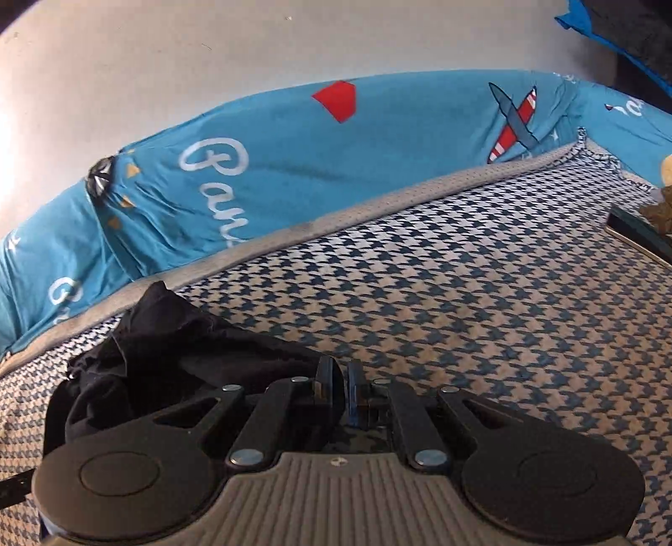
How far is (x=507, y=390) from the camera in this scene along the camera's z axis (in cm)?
18.9

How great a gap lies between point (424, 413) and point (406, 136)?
381 millimetres

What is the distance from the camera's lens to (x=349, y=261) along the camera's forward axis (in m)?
0.31

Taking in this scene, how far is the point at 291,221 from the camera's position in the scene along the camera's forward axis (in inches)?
14.67

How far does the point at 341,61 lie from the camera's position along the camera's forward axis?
1.211 ft

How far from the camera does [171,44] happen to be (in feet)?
0.93

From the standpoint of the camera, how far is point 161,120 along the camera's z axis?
0.34m

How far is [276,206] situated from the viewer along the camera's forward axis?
0.36 metres

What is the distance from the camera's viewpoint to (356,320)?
0.852 ft

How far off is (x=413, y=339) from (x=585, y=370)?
0.14 m

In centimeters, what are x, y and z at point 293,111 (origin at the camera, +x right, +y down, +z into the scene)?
(-5.2, -21.5, 33.0)

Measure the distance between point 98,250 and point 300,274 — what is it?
0.28 meters

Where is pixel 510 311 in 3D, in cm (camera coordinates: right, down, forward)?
(14.3, 1.6, 23.3)

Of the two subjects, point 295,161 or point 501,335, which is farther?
point 295,161

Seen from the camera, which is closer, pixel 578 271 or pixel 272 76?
pixel 578 271

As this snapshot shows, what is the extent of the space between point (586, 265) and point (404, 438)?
30.0cm

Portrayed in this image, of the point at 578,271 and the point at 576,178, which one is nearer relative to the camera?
the point at 578,271
